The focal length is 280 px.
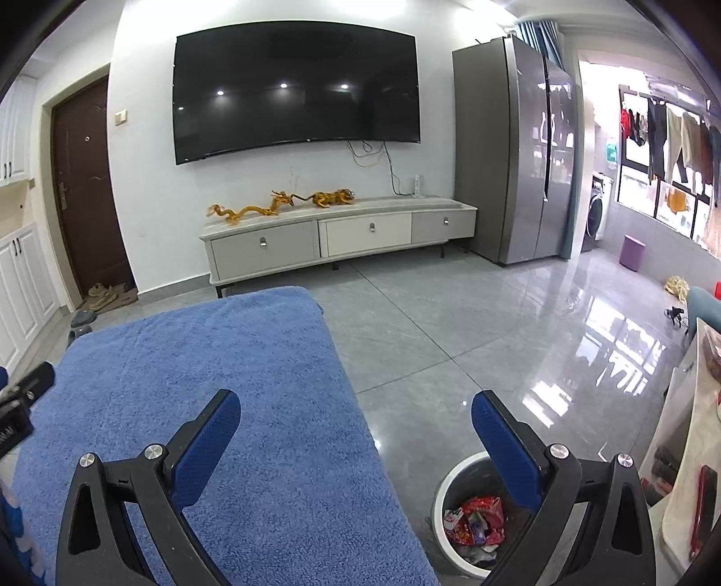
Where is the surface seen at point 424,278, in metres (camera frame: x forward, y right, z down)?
(1.651, 0.418, -0.215)

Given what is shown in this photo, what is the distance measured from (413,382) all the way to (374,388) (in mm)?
142

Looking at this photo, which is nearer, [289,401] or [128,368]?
[289,401]

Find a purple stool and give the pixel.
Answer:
(631, 252)

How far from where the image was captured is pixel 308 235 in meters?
1.472

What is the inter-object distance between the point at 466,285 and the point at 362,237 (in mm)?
690

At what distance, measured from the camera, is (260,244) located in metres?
1.388

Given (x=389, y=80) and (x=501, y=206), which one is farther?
(x=501, y=206)

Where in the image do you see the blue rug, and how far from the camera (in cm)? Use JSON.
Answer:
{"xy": [202, 360], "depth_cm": 34.7}

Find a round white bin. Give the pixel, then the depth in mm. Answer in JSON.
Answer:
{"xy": [444, 489], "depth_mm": 368}

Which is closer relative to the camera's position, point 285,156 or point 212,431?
point 212,431

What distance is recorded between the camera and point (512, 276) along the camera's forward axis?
5.601 feet

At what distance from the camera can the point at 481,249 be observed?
1.922m

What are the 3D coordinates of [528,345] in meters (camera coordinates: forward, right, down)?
(1.076, 0.778, 0.144)

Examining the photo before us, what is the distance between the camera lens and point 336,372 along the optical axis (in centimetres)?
33.2

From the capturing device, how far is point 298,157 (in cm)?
146.8

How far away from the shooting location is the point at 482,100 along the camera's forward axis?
53.92 inches

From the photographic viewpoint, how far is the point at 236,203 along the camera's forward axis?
145.7 cm

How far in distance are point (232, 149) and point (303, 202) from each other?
55.3cm

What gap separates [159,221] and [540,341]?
7.131 ft
